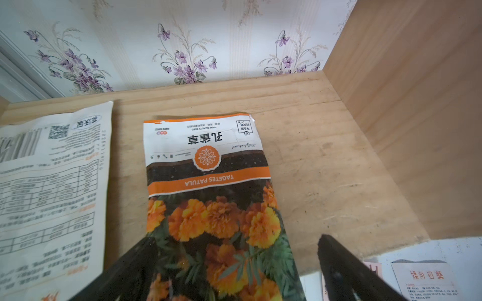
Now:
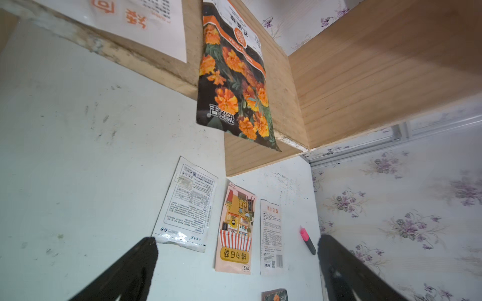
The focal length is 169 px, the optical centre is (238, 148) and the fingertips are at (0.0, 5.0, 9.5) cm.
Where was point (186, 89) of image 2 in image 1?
out of view
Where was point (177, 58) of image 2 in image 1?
out of view
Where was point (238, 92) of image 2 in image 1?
[198, 283]
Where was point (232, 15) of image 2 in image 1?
[192, 134]
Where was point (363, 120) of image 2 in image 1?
out of view
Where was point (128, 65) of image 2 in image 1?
out of view
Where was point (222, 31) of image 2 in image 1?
[171, 185]
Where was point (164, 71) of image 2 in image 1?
out of view
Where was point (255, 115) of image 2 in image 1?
[240, 298]
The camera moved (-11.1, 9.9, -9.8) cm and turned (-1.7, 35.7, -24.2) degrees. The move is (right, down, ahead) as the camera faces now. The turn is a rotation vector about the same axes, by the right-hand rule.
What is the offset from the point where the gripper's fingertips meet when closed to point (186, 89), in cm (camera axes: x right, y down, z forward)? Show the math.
Match in image 1: out of view, so can't triangulate
Depth by eye ≈ 13.5 cm
Right of the camera ≈ -4.1 cm
Down from the camera ≈ -4.4 cm
Offset = (right, down, depth) - fingertips = (-4.1, -4.4, 13.5) - (0.0, 5.0, 9.5) = (-4.1, -9.4, 4.0) cm
Would closing now pinch that exact spot? no
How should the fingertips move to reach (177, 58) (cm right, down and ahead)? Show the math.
Match in image 1: out of view, so can't triangulate
Depth by eye ≈ 11.7 cm
Right of the camera ≈ -4.2 cm
Down from the camera ≈ -5.8 cm
Offset = (right, down, depth) - fingertips = (-4.2, -5.8, 11.7) - (0.0, 5.0, 9.5) = (-4.2, -10.8, 2.2) cm
Would closing now pinch that exact spot? no
